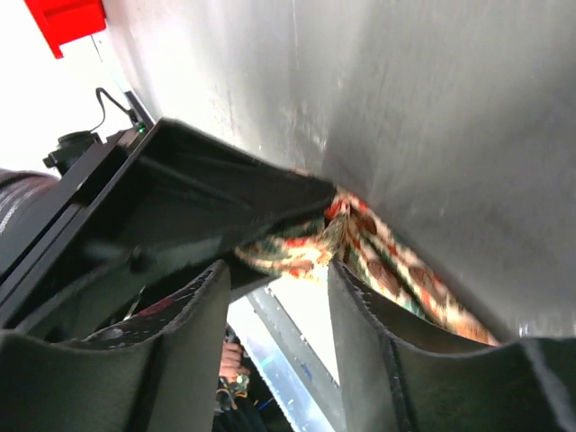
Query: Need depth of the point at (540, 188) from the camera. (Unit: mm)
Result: About 78mm.
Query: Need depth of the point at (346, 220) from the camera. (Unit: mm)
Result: About 147mm.
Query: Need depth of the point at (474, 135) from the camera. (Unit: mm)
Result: About 86mm.
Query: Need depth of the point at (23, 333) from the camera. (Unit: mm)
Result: About 98mm.
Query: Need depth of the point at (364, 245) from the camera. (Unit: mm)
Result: About 149mm.
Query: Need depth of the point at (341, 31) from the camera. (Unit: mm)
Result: About 108mm.
